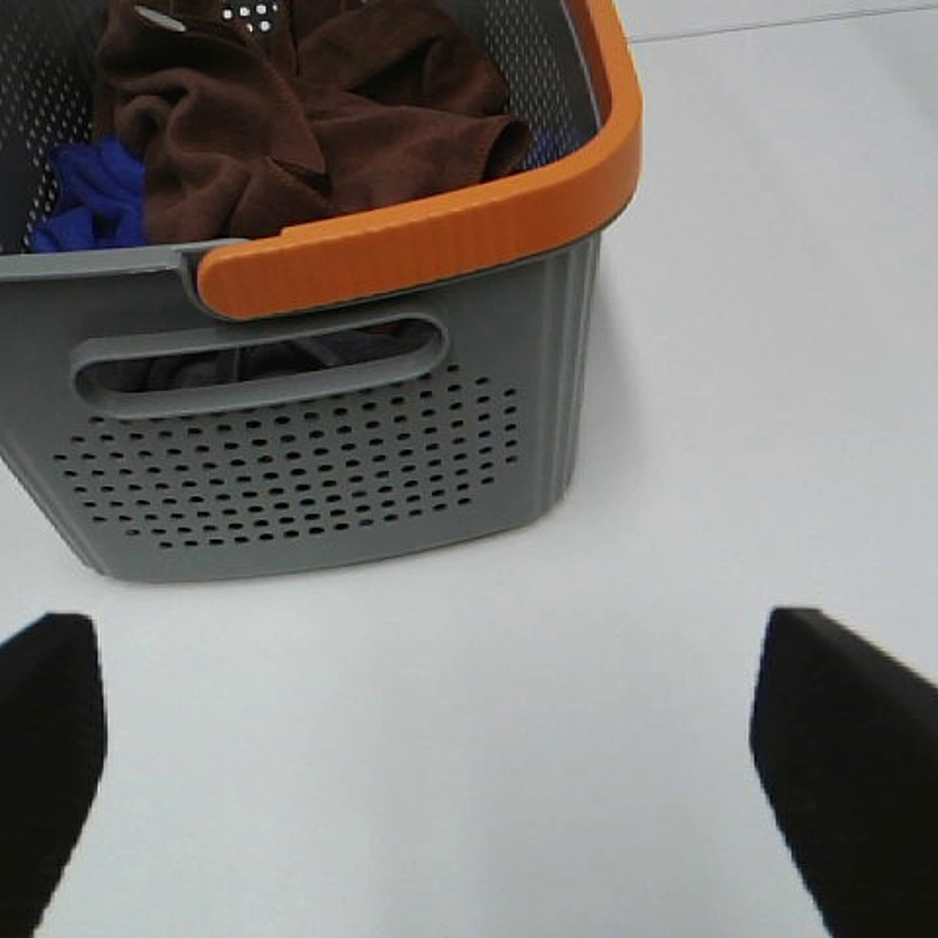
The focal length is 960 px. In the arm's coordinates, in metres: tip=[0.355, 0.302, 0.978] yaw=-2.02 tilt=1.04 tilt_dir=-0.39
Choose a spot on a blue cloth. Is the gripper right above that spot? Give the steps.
Blue cloth: pixel (90, 190)
Where the gripper would land: below the image
Offset right in the image ≈ -0.180 m
Offset up in the image ≈ 0.338 m
Image right, in the arm's axes = (cos(yaw), sin(yaw)) = (cos(-2.02), sin(-2.02)) = (-0.434, -0.901)
Image up, in the arm's axes = (-sin(yaw), cos(yaw)) = (0.901, -0.434)
Move = offset right × image right + offset up × image up = -0.180 × (-0.434, -0.901) + 0.338 × (0.901, -0.434) = (0.383, 0.015) m
Goal = tip + move = (0.355, 0.302) + (0.383, 0.015) = (0.738, 0.317) m
Length of the move = √(0.383² + 0.015²) = 0.383 m
Lined up (within 0.02 m)? 0.383 ≥ 0.02, so no
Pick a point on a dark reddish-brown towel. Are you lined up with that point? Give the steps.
Dark reddish-brown towel: pixel (317, 120)
Where the gripper would land: below the image
Offset right in the image ≈ -0.067 m
Offset up in the image ≈ 0.365 m
Image right, in the arm's axes = (cos(yaw), sin(yaw)) = (cos(-2.02), sin(-2.02)) = (-0.434, -0.901)
Image up, in the arm's axes = (-sin(yaw), cos(yaw)) = (0.901, -0.434)
Move = offset right × image right + offset up × image up = -0.067 × (-0.434, -0.901) + 0.365 × (0.901, -0.434) = (0.358, -0.098) m
Goal = tip + move = (0.355, 0.302) + (0.358, -0.098) = (0.713, 0.204) m
Length of the move = √(0.358² + (-0.098)²) = 0.371 m
Lined up (within 0.02 m)? 0.371 ≥ 0.02, so no
